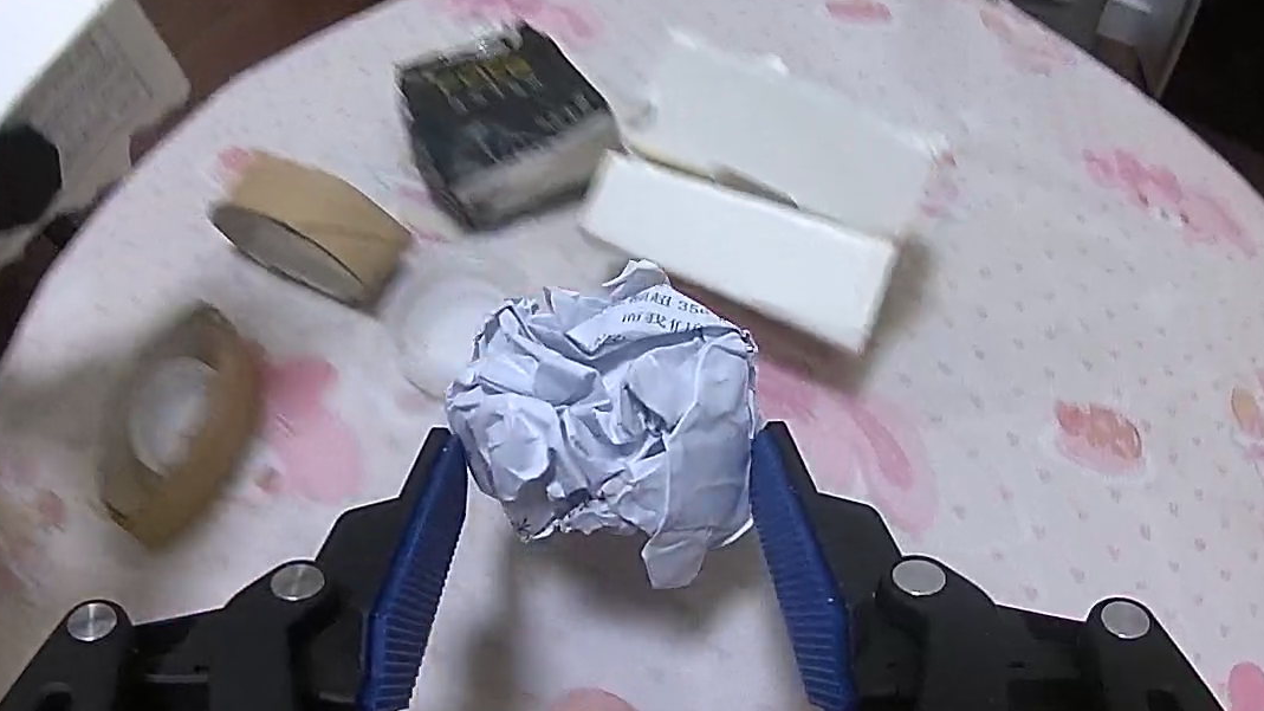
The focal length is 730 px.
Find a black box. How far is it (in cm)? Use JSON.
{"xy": [503, 135], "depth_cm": 20.7}
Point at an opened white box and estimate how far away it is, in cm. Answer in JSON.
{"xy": [775, 200], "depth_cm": 17.1}
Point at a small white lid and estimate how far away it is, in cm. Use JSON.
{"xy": [443, 324], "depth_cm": 18.9}
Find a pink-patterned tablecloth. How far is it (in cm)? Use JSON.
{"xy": [1141, 401], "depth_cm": 16.3}
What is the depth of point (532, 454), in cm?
10.7
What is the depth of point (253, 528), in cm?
14.8
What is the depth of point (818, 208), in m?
0.166
